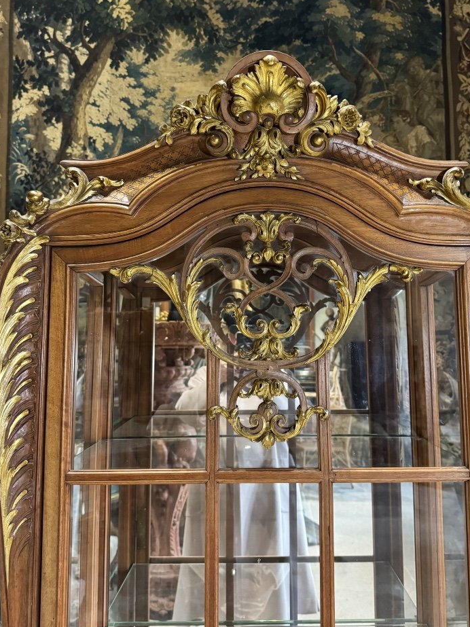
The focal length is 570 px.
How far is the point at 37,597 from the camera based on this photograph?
3.06ft

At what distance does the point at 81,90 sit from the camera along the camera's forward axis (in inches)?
65.7

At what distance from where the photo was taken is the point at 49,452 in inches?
37.0

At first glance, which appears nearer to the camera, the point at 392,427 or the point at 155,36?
the point at 392,427

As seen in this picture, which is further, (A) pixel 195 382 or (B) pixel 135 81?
(B) pixel 135 81

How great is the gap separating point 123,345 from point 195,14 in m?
1.14

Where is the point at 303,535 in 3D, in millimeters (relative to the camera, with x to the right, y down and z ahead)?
(119, 382, 1006)

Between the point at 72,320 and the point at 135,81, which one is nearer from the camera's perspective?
the point at 72,320

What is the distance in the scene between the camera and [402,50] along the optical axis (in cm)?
162

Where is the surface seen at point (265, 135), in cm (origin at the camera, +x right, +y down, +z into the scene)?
(5, -29, 91)

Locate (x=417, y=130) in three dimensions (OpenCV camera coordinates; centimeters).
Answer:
(53, -53, 162)

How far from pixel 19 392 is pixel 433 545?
2.42ft

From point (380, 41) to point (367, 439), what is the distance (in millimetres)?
1230

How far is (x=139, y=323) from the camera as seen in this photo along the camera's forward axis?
100cm

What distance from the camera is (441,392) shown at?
38.3 inches

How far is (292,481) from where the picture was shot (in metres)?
0.95

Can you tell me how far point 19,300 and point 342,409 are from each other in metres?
0.56

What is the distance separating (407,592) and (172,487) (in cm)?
45

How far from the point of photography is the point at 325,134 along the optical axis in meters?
0.90

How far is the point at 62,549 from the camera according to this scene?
0.94 metres

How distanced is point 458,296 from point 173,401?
52 cm
